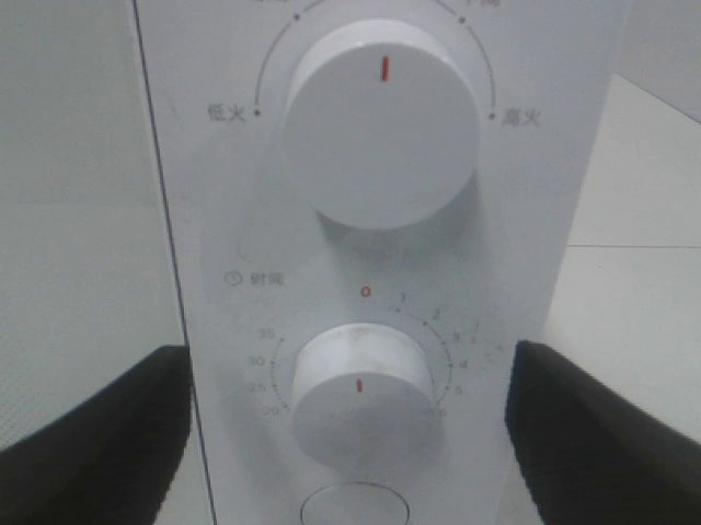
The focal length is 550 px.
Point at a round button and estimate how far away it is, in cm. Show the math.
Pixel: (353, 509)
Edges: (303, 503), (406, 503)
Size in the image = 406 - 303 = 103 px
Physical size ≈ 3.3 cm
Depth = focal length · physical size / size in the image = 550 · 3.3 / 103 = 17.6 cm
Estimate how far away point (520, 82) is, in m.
0.111
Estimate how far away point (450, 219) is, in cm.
12.6
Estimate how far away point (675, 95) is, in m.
0.732
